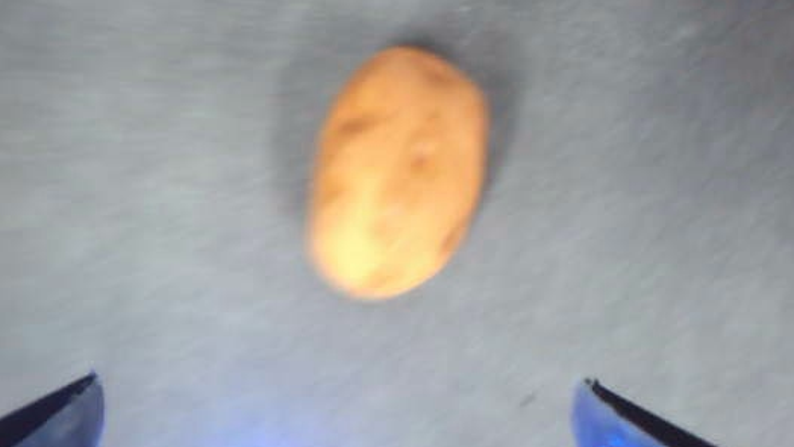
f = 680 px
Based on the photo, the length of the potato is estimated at 4 inches.
